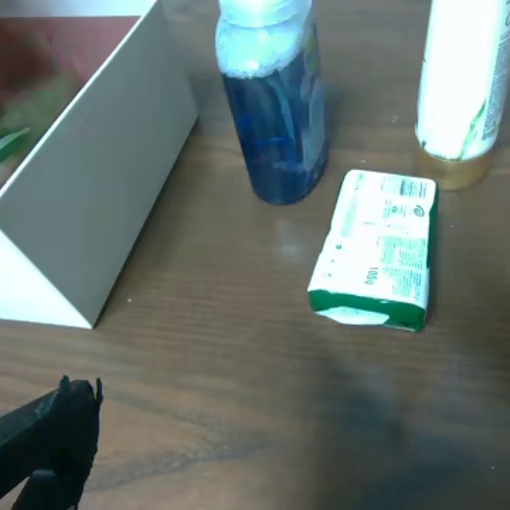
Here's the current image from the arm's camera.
To grab the small green-and-white packet @ 377,247, should the gripper move toward the right or left side of the image?
Right.
If the arm must stay on the far side of the small green-and-white packet @ 377,247 from the white bottle @ 466,71, which side of the small green-and-white packet @ 377,247 should it be on, right or left?
Left.
Trading the positions of the blue bottle @ 275,114 and the white bottle @ 466,71, which of them, the white bottle @ 466,71 or the blue bottle @ 275,114, moves to the right?
The blue bottle.
Trimming the image upward from its lower edge, which of the white bottle @ 466,71 or the small green-and-white packet @ 377,247 is the first to be trimmed off?
The small green-and-white packet.
